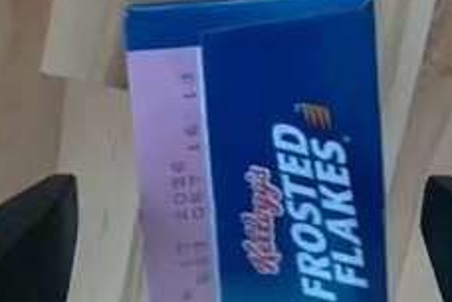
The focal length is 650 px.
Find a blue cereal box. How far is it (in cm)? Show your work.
Location: (250, 68)
Opposite edges: (141, 199), (383, 184)
Span in pixels = √((383 − 141)² + (199 − 184)²) = 242 px
Physical span ≈ 4.1 cm
Depth = focal length × physical span / span in pixels = 650 × 4.1 / 242 = 11.0 cm
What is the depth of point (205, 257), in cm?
11.0
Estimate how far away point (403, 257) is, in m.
0.24
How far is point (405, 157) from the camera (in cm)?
23.2
